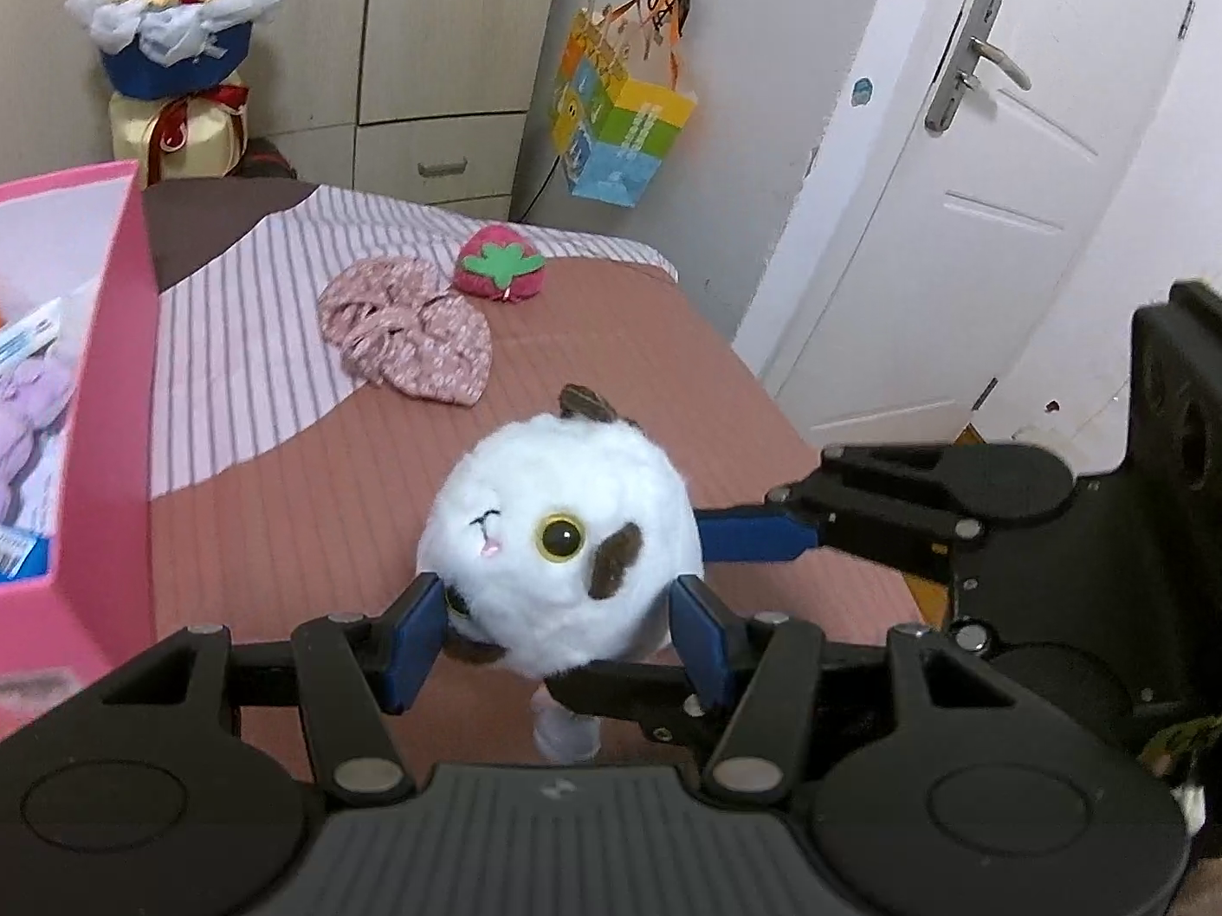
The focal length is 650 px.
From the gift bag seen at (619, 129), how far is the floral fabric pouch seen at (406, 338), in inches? ~21 in
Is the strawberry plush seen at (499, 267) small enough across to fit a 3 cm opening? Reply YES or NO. NO
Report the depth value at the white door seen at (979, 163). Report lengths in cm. ~72 cm
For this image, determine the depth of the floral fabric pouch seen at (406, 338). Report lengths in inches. ~14 in
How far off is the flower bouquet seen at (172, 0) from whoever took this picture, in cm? ~48 cm
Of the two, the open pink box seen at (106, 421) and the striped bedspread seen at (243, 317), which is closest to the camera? the open pink box
